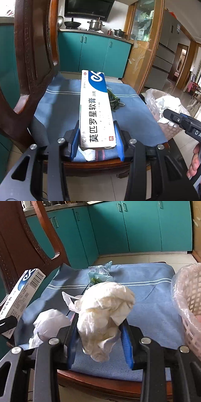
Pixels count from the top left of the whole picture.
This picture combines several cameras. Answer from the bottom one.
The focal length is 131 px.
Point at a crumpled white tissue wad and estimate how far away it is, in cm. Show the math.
Pixel: (104, 311)
Edges: (77, 329), (132, 308)
Span in the image = √((132 − 77)² + (329 − 308)²) = 59 px
Real span ≈ 5.0 cm
Distance = focal length × real span ÷ span in the image = 131 × 5.0 ÷ 59 = 11.1 cm
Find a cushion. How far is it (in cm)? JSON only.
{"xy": [145, 303], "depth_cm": 28.7}
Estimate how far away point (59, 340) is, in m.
0.077
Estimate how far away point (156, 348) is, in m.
0.067
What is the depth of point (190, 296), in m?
0.308
